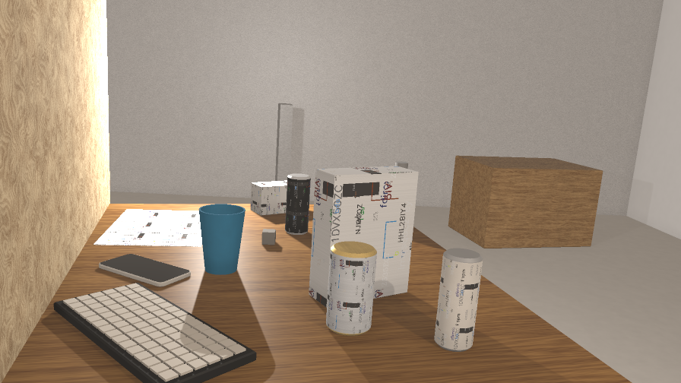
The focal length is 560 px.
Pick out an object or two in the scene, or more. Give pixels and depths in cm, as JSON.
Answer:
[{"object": "cup", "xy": [221, 237], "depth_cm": 96.6}, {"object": "box", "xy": [365, 219], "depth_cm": 88.1}, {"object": "can", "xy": [297, 204], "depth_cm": 124.6}]

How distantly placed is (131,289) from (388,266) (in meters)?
0.410

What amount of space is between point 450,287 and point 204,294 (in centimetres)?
40.0

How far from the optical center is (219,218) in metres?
0.955

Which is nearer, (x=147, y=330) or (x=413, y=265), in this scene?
(x=147, y=330)

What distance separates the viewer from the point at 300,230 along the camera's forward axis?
4.136ft

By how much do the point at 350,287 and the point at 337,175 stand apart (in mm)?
173

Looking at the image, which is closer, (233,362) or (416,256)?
(233,362)

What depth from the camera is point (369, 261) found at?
0.768 m

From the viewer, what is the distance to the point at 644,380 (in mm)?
2141

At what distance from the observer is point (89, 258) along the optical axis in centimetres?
102.6

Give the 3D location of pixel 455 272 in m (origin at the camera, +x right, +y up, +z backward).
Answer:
(0.153, -0.107, -0.736)

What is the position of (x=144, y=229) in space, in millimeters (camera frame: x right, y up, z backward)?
(-434, -85, -1226)

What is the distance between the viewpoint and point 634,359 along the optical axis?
90.66 inches

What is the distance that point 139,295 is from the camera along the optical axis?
836mm

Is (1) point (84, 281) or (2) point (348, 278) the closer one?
(2) point (348, 278)

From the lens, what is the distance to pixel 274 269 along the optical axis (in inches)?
40.68

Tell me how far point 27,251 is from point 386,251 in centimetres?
52.1
